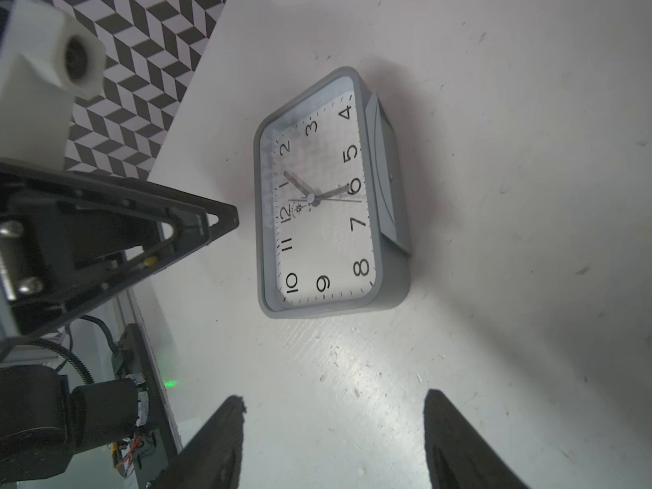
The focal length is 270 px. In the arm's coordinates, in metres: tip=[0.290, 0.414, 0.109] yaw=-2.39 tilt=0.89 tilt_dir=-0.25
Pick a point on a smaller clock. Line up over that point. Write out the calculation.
Smaller clock: pixel (333, 238)
Going straight down, the gripper lands at: (391, 370)
Gap right in the image: about -0.023 m
Gap up in the image: about 0.076 m
Image right, in the arm's axes = (cos(yaw), sin(yaw)) = (cos(-2.39), sin(-2.39)) = (-0.731, -0.683)
Image up, in the arm's axes = (-sin(yaw), cos(yaw)) = (0.683, -0.731)
Move = gap right * image right + gap up * image up = -0.023 * (-0.731, -0.683) + 0.076 * (0.683, -0.731) = (0.069, -0.040) m
New position = tip + move = (0.290, 0.414) + (0.069, -0.040) = (0.359, 0.374) m
Distance to move = sqrt(0.069^2 + (-0.040)^2) = 0.080 m
Lined up before the move (within 0.02 m)? 0.080 >= 0.02, so no
